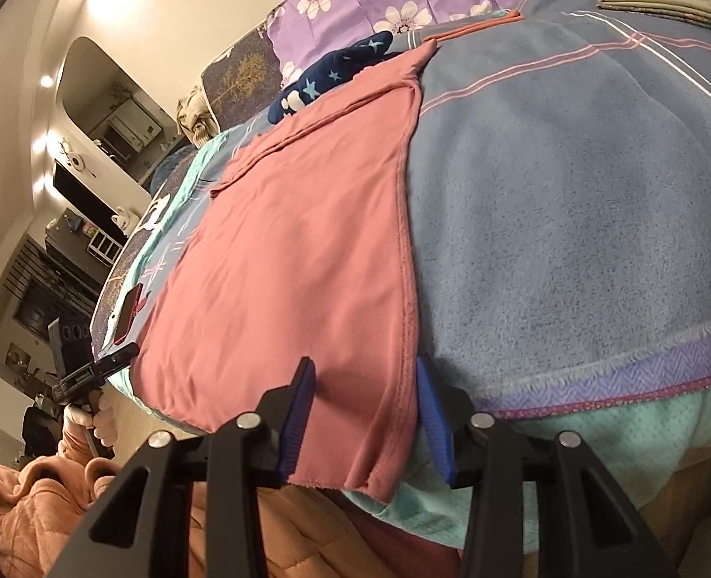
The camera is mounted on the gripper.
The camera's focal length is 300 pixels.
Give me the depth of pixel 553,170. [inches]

5.1 in, roughly.

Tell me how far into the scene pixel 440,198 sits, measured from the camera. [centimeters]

Around 16.9 cm.

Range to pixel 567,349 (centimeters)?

It's roughly 8.9 cm from the lens.

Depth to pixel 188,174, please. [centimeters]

It's 94.6 cm away.

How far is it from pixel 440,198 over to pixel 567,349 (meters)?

Looks like 0.113 m.

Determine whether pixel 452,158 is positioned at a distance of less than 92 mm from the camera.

no

